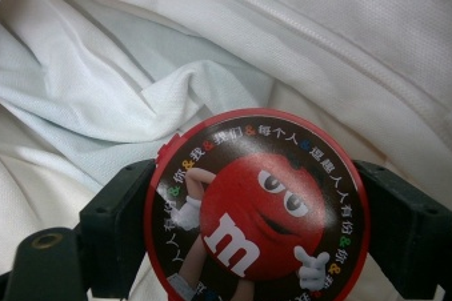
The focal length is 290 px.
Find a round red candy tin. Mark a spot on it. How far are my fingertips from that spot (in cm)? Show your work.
Where the fingertips would meet: at (249, 176), depth ≈ 11.2 cm
Round red candy tin: at (256, 219), depth ≈ 6.8 cm
Ahead = object depth - fingertip depth = 6.8 - 11.2 = -4.4 cm
Right of the fingertips ≈ -0.2 cm
Down from the fingertips ≈ 0.7 cm
Total distance = √(ahead² + right² + down²) = √((-4.4)² + (-0.2)² + 0.7²) = 4.5 cm
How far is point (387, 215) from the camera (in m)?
0.073
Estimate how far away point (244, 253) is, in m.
0.068
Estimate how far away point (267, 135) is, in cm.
7.2
